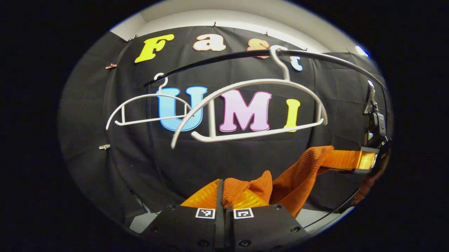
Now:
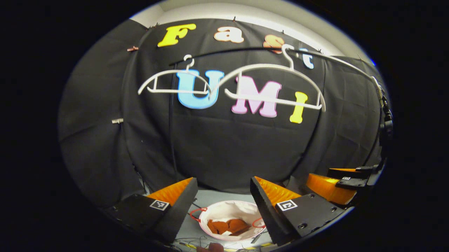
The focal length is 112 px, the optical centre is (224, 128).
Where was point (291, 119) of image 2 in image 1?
[285, 130]
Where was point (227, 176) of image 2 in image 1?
hidden
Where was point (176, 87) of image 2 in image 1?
[157, 110]
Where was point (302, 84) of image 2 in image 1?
[294, 91]
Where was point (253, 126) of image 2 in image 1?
[245, 142]
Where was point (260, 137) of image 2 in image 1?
[254, 153]
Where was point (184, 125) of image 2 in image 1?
[171, 148]
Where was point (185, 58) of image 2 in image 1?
[156, 78]
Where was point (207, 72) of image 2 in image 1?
[188, 89]
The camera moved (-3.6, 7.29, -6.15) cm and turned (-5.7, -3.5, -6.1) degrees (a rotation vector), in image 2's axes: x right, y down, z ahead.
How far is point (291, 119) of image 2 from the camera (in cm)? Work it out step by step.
Same point in image 1: (285, 130)
Lens distortion: too large to triangulate
Estimated depth ≈ 81.3 cm
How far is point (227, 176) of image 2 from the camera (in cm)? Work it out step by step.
Same point in image 1: hidden, so can't triangulate
Estimated depth ≈ 95.9 cm
